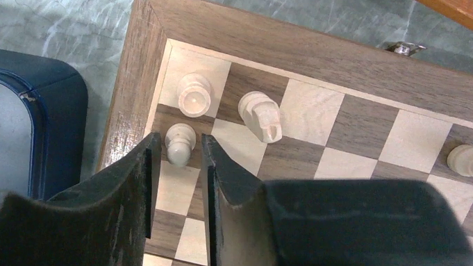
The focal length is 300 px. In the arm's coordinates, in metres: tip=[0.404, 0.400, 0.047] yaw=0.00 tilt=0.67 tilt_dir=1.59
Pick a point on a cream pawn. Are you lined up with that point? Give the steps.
Cream pawn: at (180, 146)
Going straight down, the gripper lands at: (180, 140)
Error right in the picture ~ 0.000 m
Error up in the picture ~ -0.002 m
Picture right, in the arm's axes = (cos(yaw), sin(yaw)) = (cos(0.00), sin(0.00)) = (1.000, 0.000)
Picture up, in the arm's axes = (-sin(yaw), cos(yaw)) = (0.000, 1.000)
Move = error right * picture right + error up * picture up = 0.000 * (1.000, 0.000) + (-0.002) * (0.000, 1.000) = (0.000, -0.002) m
Target = tip + move = (0.404, 0.400) + (0.000, -0.002) = (0.404, 0.398) m
Length of the move = sqrt(0.000**2 + (-0.002)**2) = 0.002 m
Lined up (within 0.02 m)? 0.002 < 0.02, so yes
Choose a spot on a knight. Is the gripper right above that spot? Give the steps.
Knight: at (260, 117)
Going straight down, the gripper lands at: (180, 140)
Error right in the picture ~ 0.034 m
Error up in the picture ~ 0.018 m
Picture right, in the arm's axes = (cos(yaw), sin(yaw)) = (cos(0.00), sin(0.00)) = (1.000, 0.000)
Picture up, in the arm's axes = (-sin(yaw), cos(yaw)) = (0.000, 1.000)
Move = error right * picture right + error up * picture up = 0.034 * (1.000, 0.000) + 0.018 * (0.000, 1.000) = (0.034, 0.018) m
Target = tip + move = (0.404, 0.400) + (0.034, 0.018) = (0.438, 0.418) m
Length of the move = sqrt(0.034**2 + 0.018**2) = 0.038 m
Lined up (within 0.02 m)? 0.038 >= 0.02, so no
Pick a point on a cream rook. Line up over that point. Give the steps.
Cream rook: at (195, 94)
Going straight down, the gripper lands at: (180, 140)
Error right in the picture ~ 0.008 m
Error up in the picture ~ 0.024 m
Picture right, in the arm's axes = (cos(yaw), sin(yaw)) = (cos(0.00), sin(0.00)) = (1.000, 0.000)
Picture up, in the arm's axes = (-sin(yaw), cos(yaw)) = (0.000, 1.000)
Move = error right * picture right + error up * picture up = 0.008 * (1.000, 0.000) + 0.024 * (0.000, 1.000) = (0.008, 0.024) m
Target = tip + move = (0.404, 0.400) + (0.008, 0.024) = (0.412, 0.424) m
Length of the move = sqrt(0.008**2 + 0.024**2) = 0.025 m
Lined up to begin with (within 0.02 m)? 0.025 >= 0.02, so no
